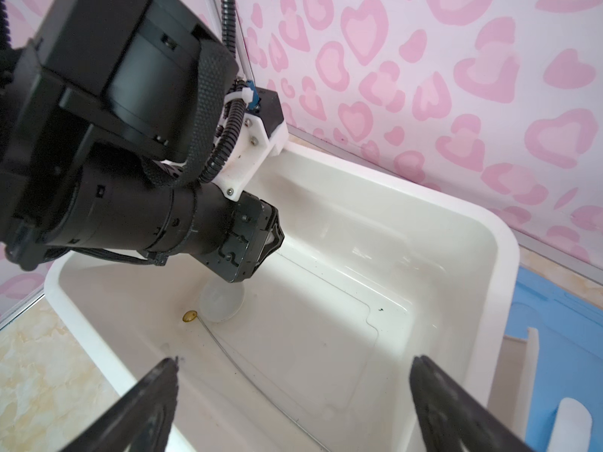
the long thin rod located at (242, 372) depth estimate	31.2 cm
distance from pixel (267, 349) to pixel (323, 435)	10.4 cm
farther object (pixel (267, 349) | pixel (503, 410))	pixel (267, 349)
pixel (391, 196) depth from viewpoint	22.4 cm
distance from pixel (391, 196) to the long thin rod located at (242, 372)	26.2 cm
3D distance between pixel (132, 122) and pixel (503, 410)	22.3 cm
